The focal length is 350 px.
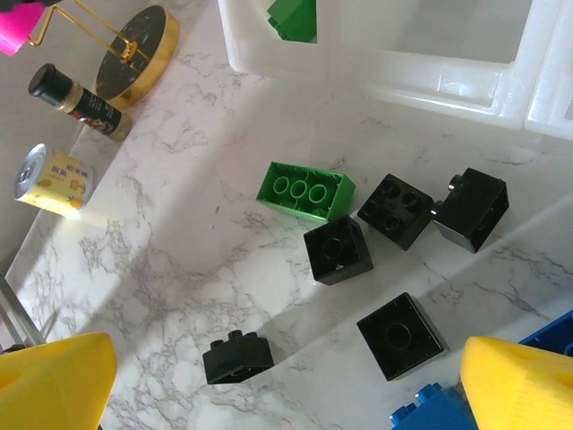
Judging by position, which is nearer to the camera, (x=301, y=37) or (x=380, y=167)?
(x=380, y=167)

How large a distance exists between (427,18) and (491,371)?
0.253 metres

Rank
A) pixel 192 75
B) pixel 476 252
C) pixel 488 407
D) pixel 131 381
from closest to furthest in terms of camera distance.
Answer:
pixel 488 407
pixel 476 252
pixel 131 381
pixel 192 75

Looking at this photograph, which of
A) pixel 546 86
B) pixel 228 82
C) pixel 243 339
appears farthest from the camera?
pixel 228 82

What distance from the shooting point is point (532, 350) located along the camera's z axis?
3.18 inches

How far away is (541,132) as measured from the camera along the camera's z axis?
0.165m

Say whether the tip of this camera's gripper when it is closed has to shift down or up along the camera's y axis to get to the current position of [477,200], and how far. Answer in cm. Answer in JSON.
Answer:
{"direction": "up", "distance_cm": 4.4}

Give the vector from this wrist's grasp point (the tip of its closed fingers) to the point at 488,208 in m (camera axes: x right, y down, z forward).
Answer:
(0.093, -0.041, 0.069)

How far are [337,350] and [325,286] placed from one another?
0.040 m

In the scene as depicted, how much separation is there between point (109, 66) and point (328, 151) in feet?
1.351

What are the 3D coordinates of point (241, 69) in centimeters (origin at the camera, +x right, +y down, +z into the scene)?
(-3.9, -12.9, 30.6)

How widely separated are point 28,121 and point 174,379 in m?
0.485

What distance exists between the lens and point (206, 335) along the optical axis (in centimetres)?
27.0

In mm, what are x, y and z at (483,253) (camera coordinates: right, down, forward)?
(104, 19, 185)

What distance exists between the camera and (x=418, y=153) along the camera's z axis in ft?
0.735

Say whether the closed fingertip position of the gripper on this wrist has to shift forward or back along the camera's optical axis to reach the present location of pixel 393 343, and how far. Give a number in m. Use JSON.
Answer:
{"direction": "forward", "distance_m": 0.082}

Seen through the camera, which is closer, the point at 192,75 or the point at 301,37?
the point at 301,37

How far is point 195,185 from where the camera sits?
338 millimetres

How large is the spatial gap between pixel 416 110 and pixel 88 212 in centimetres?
39.9

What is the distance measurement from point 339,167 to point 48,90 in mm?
335

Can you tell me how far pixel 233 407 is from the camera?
0.237 meters

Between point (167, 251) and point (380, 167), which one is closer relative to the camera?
point (380, 167)

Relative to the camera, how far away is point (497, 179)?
0.164 meters

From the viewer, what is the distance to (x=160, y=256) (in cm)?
33.2

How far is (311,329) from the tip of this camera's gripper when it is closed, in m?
0.137

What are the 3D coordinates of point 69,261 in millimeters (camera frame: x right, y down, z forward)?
(-263, 52, 423)

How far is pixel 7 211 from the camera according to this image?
54.3 cm
